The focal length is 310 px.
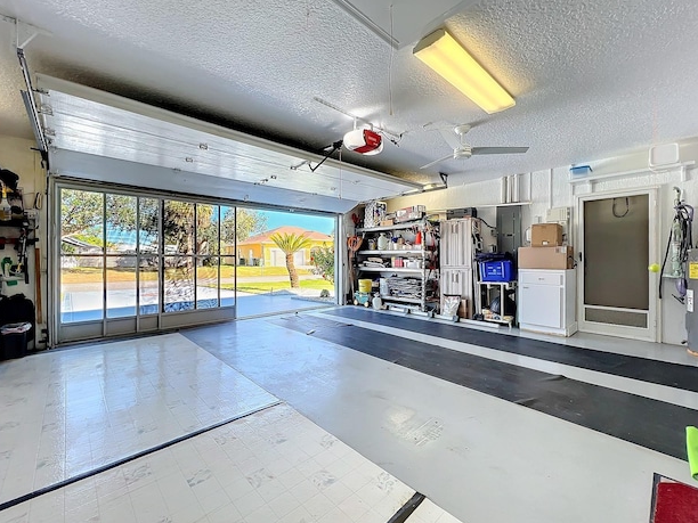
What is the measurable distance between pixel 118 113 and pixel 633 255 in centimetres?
705

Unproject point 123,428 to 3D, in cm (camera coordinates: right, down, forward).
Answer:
(-173, 129, 239)

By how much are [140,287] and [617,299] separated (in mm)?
7994

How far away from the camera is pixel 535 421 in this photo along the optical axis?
8.33ft

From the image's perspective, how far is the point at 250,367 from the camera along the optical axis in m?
3.76

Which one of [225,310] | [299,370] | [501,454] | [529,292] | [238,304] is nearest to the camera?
[501,454]

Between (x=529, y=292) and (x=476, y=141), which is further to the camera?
(x=529, y=292)

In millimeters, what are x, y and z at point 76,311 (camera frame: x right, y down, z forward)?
(-4361, 804, 4959)

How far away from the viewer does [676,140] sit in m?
4.32

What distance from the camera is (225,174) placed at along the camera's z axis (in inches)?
199

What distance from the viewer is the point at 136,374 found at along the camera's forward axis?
3476 mm

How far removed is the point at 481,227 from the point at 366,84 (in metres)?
4.70

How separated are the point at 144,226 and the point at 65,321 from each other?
1866 mm

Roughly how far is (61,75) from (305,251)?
33.3 ft

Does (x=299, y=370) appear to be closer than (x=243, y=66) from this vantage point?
No

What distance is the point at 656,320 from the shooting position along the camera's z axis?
480cm

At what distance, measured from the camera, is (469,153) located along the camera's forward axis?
3.63m

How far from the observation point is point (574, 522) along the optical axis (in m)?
1.59

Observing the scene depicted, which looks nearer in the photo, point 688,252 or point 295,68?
point 295,68

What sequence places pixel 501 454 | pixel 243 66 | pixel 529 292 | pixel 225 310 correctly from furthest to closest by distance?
pixel 225 310 → pixel 529 292 → pixel 243 66 → pixel 501 454

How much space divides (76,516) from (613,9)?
168 inches

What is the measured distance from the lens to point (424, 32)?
2.15 m

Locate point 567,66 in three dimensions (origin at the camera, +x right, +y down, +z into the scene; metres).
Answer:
(1.82, -1.63, 2.66)
